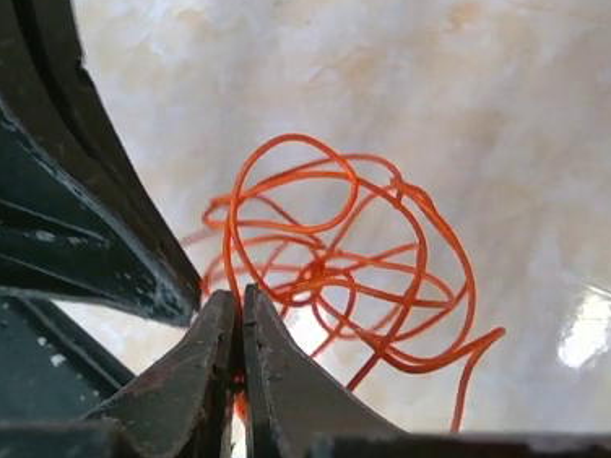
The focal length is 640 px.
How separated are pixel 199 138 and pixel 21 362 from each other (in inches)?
6.62

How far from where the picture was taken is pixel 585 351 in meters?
0.21

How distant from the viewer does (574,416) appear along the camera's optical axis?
8.33 inches

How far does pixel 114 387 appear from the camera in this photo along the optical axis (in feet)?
1.05

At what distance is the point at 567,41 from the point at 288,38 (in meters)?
0.13

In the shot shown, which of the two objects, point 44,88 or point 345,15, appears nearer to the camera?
point 44,88

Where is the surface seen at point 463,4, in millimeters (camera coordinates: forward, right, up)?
(260, 64, 91)

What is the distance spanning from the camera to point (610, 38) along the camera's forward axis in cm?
22.8

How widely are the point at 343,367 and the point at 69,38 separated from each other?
0.16 metres

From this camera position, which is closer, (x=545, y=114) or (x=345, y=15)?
(x=545, y=114)

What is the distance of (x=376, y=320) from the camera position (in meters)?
0.25

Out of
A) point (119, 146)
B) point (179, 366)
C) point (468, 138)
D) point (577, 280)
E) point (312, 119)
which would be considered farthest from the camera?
point (312, 119)

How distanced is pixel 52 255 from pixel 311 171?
128 mm

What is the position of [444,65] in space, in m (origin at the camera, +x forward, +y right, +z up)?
(0.259, 0.055, 0.066)

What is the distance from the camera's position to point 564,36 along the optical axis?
0.24 m

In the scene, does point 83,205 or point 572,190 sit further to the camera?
point 572,190

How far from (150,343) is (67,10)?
18.3 cm

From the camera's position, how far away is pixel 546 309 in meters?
0.22

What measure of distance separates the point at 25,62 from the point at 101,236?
5.2 cm

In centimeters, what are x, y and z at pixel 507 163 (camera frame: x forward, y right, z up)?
(23.8, 7.4, 2.4)

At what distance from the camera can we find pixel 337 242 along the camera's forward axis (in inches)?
10.55

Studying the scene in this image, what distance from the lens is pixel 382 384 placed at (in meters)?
0.25

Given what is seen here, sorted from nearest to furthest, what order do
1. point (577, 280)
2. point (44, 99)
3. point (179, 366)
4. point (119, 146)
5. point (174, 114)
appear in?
point (179, 366)
point (44, 99)
point (119, 146)
point (577, 280)
point (174, 114)
